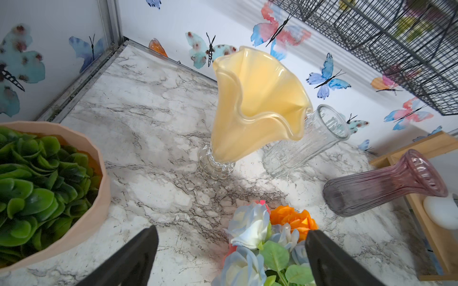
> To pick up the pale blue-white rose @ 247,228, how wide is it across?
5 cm
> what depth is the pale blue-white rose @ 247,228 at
21 cm
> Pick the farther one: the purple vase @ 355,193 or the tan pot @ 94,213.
the purple vase
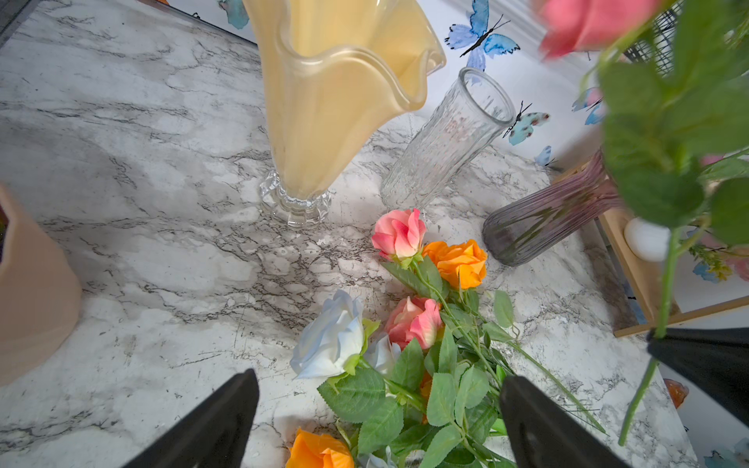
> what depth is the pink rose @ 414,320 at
27 cm
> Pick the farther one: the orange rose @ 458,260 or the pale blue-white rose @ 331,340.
the orange rose
